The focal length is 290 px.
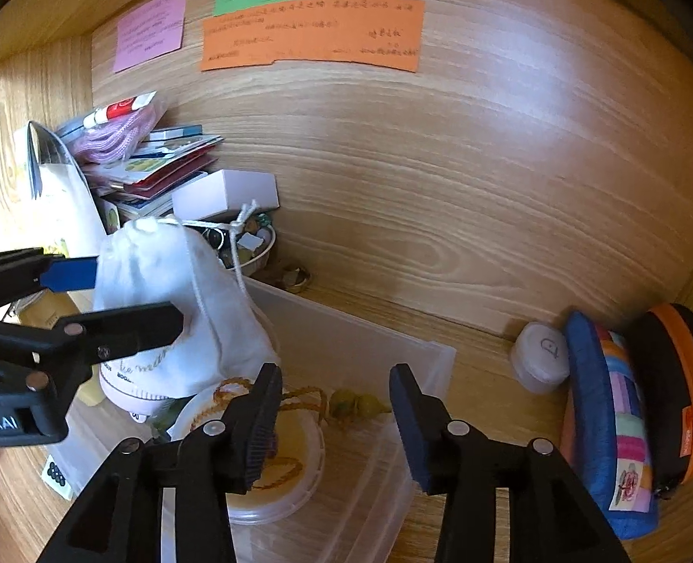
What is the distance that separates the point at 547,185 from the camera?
177 mm

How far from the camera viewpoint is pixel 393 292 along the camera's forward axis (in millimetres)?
278

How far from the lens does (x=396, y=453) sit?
6.49 inches

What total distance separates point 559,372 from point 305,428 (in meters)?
0.216

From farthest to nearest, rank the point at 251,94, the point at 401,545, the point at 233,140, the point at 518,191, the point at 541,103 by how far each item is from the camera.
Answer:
the point at 233,140
the point at 251,94
the point at 518,191
the point at 541,103
the point at 401,545

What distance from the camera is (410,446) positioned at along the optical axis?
0.080 meters

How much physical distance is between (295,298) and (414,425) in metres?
0.103

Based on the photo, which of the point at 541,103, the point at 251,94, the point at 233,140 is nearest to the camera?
the point at 541,103

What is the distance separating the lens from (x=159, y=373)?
11.4 centimetres

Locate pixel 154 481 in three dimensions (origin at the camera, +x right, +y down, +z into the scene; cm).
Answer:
(-5.4, 5.5, 5.6)

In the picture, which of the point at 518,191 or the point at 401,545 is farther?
the point at 518,191

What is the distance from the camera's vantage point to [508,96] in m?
0.155

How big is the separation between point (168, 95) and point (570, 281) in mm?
438

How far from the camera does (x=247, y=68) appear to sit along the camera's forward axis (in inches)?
7.94

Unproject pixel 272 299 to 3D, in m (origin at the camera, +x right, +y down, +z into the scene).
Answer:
(-0.043, 0.010, 0.170)

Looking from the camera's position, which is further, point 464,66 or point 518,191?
point 518,191

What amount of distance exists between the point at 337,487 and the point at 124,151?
12.19 inches

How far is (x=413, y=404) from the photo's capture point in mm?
89

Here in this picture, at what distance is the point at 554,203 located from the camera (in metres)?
0.182

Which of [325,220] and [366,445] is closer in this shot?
[366,445]

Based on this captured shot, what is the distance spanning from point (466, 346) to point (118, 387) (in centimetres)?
26.7

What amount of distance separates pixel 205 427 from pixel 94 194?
0.822 ft

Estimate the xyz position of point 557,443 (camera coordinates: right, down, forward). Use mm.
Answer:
(175, 126, 168)
